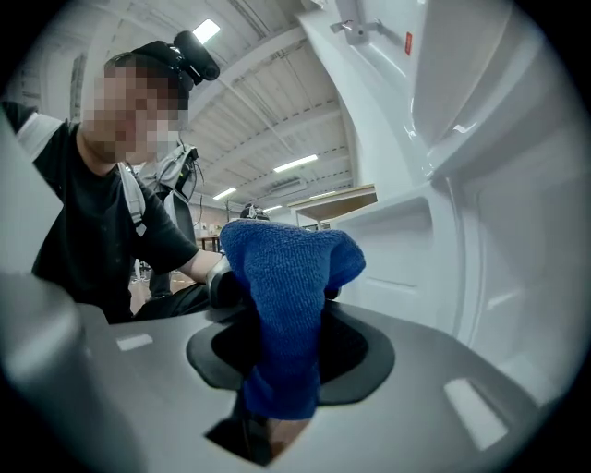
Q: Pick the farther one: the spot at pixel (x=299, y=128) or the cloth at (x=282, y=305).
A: the spot at pixel (x=299, y=128)
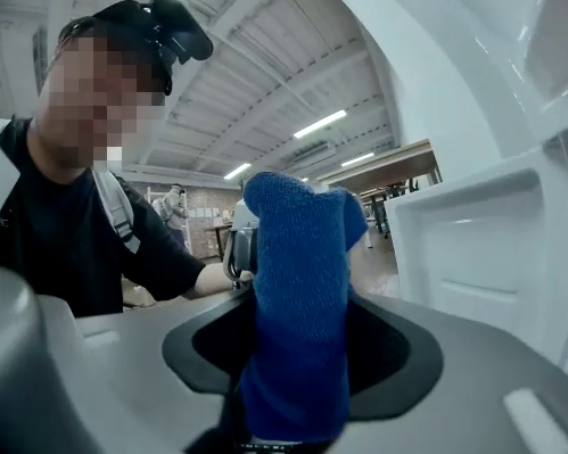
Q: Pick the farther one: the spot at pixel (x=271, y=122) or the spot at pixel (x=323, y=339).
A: the spot at pixel (x=271, y=122)
